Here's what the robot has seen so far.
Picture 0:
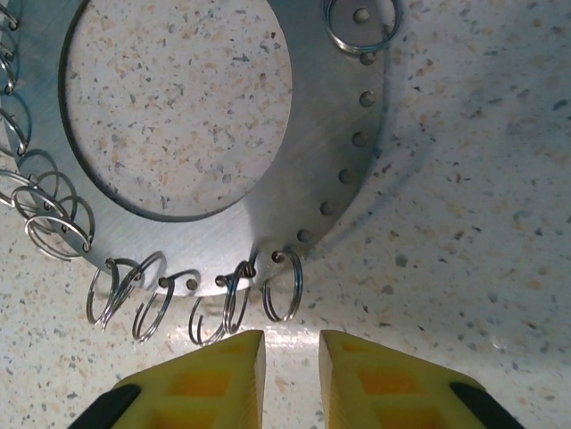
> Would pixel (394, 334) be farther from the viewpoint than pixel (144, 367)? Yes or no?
no
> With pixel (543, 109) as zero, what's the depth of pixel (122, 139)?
3.2 cm
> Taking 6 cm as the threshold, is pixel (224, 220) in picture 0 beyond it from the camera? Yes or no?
yes
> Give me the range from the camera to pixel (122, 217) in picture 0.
12.9 cm
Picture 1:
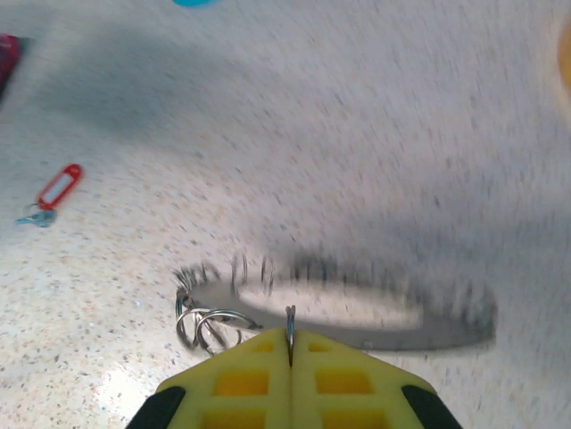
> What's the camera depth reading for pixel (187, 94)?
31.3 cm
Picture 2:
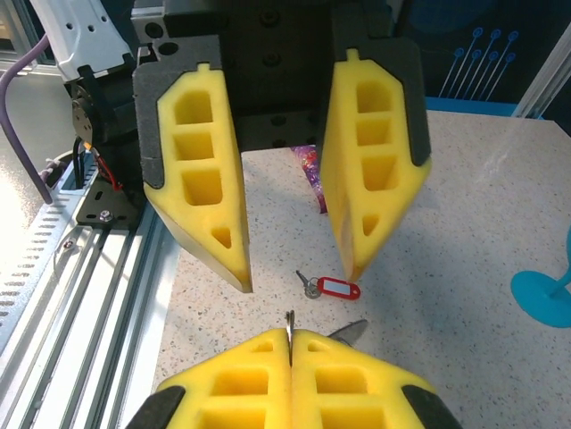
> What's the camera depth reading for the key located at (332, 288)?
38.4 cm
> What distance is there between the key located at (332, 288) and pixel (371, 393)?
32.5 cm
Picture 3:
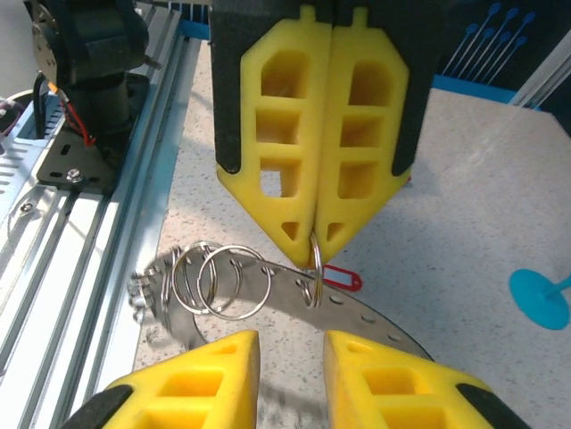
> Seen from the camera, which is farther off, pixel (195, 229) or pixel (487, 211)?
pixel (487, 211)
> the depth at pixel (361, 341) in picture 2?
34.9 cm
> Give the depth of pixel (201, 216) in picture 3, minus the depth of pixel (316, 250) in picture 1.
11.1 cm
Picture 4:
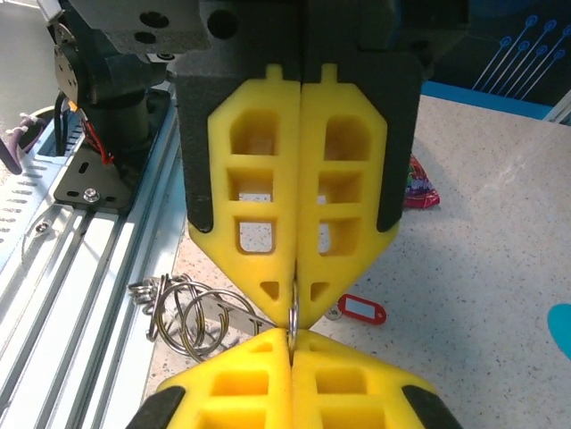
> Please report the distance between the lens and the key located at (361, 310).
33.0 cm
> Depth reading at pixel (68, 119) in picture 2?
55.5 cm
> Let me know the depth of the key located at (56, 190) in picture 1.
31.1 cm
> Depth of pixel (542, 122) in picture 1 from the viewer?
24.5 cm
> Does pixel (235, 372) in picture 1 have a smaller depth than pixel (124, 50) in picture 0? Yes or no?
yes
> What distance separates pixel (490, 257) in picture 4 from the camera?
41.0 cm
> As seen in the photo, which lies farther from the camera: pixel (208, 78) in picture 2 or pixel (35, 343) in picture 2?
pixel (35, 343) in picture 2
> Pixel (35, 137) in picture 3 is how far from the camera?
37.1 cm
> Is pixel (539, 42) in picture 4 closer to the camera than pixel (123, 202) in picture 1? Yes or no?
no
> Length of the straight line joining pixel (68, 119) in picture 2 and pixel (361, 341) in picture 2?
54.9 cm
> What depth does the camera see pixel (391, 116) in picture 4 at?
7.9 cm
